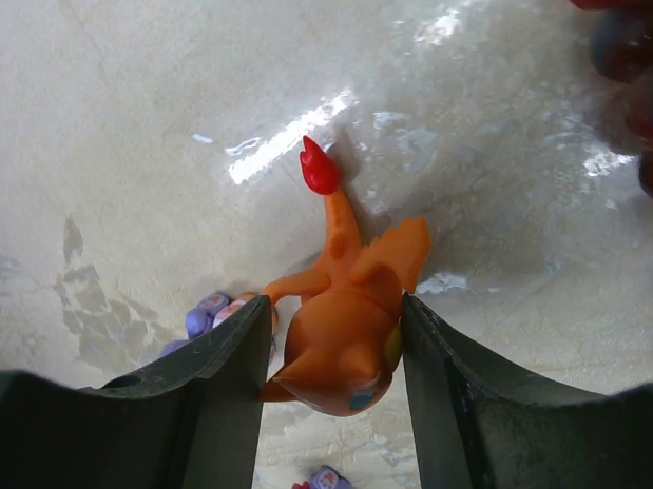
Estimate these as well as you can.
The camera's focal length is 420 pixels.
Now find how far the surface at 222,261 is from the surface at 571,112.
That's roughly 154mm.
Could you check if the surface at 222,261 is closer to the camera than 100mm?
No
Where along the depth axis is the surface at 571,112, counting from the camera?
122mm from the camera.
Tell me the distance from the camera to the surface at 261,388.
About 122mm from the camera.
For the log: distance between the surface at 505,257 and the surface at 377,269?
Around 49mm, point to point.
